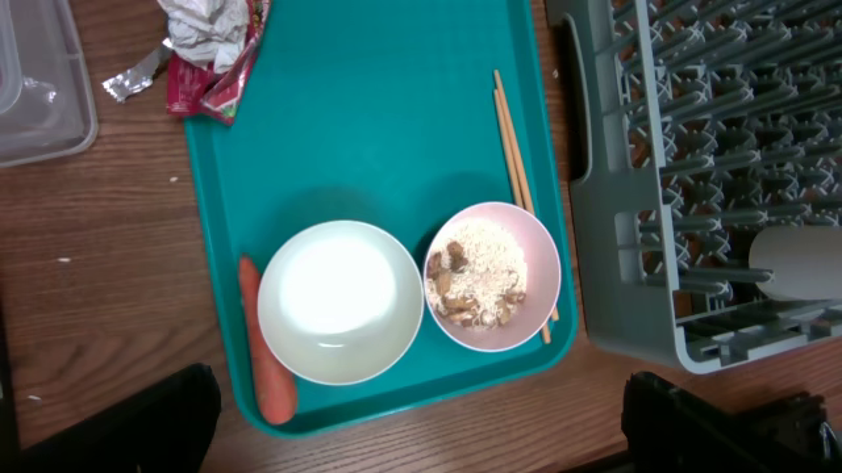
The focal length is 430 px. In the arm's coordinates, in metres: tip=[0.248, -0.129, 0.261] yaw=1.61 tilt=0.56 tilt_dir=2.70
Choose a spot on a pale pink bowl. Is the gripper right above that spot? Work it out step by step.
Pale pink bowl: at (509, 335)
Where the gripper would land: (330, 288)
Error right in the picture ≈ 0.147 m
Error up in the picture ≈ -0.039 m
Picture right, in the arm's axes = (cos(yaw), sin(yaw)) = (cos(1.61), sin(1.61)) = (-0.039, 0.999)
Picture up, in the arm's axes = (-sin(yaw), cos(yaw)) = (-0.999, -0.039)
Move = error right × picture right + error up × picture up = 0.147 × (-0.039, 0.999) + (-0.039) × (-0.999, -0.039) = (0.033, 0.148) m
New position = tip + move = (0.248, -0.129) + (0.033, 0.148) = (0.281, 0.019) m
Length of the move = √(0.033² + 0.148²) = 0.152 m
Lined up (within 0.02 m)? 0.152 ≥ 0.02, so no
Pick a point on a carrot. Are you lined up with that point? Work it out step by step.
Carrot: at (276, 393)
Where the gripper would land: (330, 288)
Error right in the picture ≈ -0.039 m
Error up in the picture ≈ -0.076 m
Picture right, in the arm's axes = (cos(yaw), sin(yaw)) = (cos(1.61), sin(1.61)) = (-0.039, 0.999)
Picture up, in the arm's axes = (-sin(yaw), cos(yaw)) = (-0.999, -0.039)
Move = error right × picture right + error up × picture up = -0.039 × (-0.039, 0.999) + (-0.076) × (-0.999, -0.039) = (0.077, -0.036) m
New position = tip + move = (0.248, -0.129) + (0.077, -0.036) = (0.325, -0.165) m
Length of the move = √(0.077² + (-0.036)²) = 0.085 m
Lined up (within 0.02 m)? 0.085 ≥ 0.02, so no
